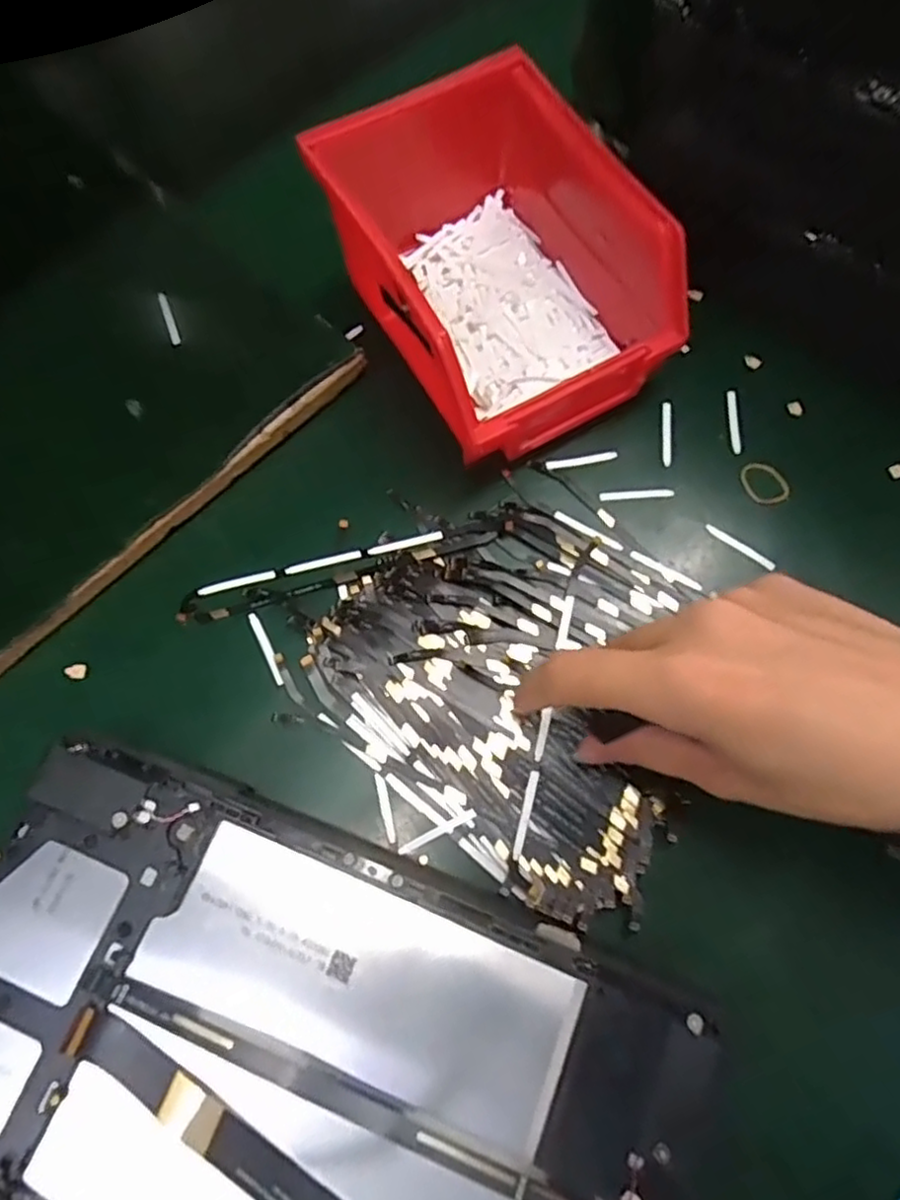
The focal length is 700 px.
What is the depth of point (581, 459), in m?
0.306
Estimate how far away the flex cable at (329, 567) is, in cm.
29.1
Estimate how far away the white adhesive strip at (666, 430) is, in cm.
31.3
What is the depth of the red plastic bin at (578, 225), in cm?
30.3
